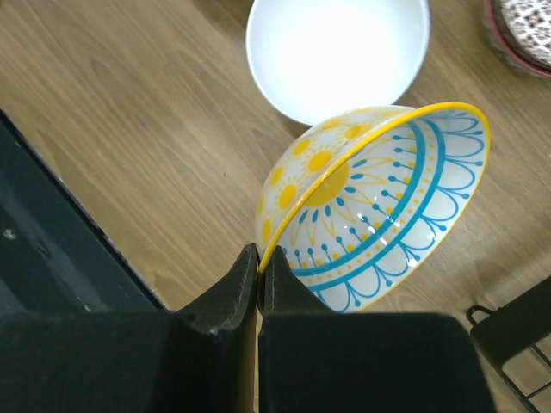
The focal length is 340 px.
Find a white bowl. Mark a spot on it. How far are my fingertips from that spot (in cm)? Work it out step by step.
Where the fingertips would meet: at (263, 253), depth ≈ 14.9 cm
White bowl: at (325, 58), depth ≈ 24.6 cm
Forward = object depth - fingertip depth = 24.6 - 14.9 = 9.7 cm
Right of the fingertips ≈ 4.1 cm
Down from the fingertips ≈ -12.9 cm
Straight-line distance = sqrt(forward^2 + right^2 + down^2) = sqrt(9.7^2 + 4.1^2 + (-12.9)^2) = 16.7 cm
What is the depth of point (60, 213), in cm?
34.6
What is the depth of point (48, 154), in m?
0.341
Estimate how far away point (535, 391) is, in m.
0.284
